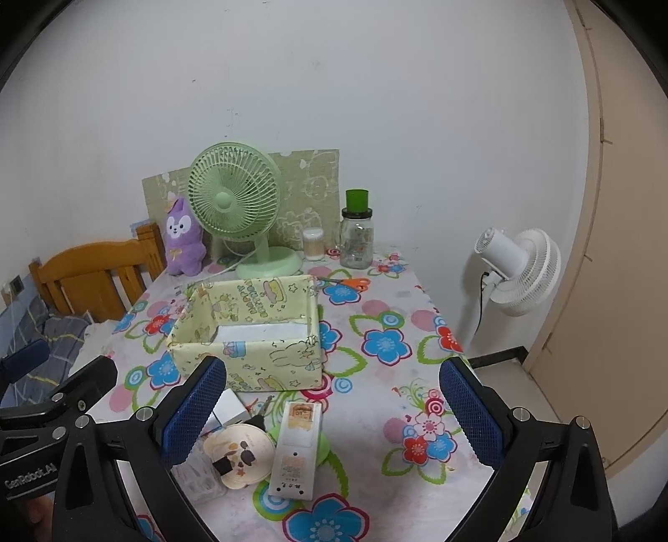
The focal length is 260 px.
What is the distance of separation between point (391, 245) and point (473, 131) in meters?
0.456

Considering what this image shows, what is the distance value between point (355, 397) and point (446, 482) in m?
0.167

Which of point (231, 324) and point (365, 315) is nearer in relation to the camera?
point (231, 324)

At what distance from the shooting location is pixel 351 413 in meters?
0.298

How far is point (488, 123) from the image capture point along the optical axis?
0.570 metres

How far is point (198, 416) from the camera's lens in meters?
0.077

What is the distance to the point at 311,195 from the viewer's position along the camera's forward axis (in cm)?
67.1

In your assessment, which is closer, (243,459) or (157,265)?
(243,459)

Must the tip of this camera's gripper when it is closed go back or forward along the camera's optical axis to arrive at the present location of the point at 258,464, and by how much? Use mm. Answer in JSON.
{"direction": "forward", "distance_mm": 89}

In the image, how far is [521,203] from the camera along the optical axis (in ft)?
2.334

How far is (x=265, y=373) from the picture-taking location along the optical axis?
0.299m

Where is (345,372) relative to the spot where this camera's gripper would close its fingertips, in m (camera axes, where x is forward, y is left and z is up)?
(0.229, -0.018, -0.090)

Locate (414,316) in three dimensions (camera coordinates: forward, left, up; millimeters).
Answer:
(462, -153, -57)

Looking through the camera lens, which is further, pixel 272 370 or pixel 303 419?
pixel 272 370

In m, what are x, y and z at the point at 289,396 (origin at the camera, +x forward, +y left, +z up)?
(0.324, 0.059, -0.151)

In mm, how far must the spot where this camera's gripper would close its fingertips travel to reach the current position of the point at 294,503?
207

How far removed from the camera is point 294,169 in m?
0.631

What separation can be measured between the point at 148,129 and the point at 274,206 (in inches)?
20.43

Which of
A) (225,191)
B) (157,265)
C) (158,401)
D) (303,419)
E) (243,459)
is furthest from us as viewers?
(157,265)

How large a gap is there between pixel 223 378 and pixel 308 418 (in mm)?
193

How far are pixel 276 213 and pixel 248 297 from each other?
18.2 centimetres

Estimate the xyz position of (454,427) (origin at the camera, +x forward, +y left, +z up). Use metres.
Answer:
(0.263, -0.155, -0.180)

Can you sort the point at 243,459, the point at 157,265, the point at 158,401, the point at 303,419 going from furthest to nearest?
the point at 157,265, the point at 158,401, the point at 303,419, the point at 243,459

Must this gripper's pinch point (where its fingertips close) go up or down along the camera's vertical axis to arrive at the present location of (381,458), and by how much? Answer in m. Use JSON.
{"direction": "down", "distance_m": 0.161}

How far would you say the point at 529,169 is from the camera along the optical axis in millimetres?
646

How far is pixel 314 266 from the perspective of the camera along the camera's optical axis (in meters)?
0.645

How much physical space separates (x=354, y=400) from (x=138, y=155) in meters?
0.846
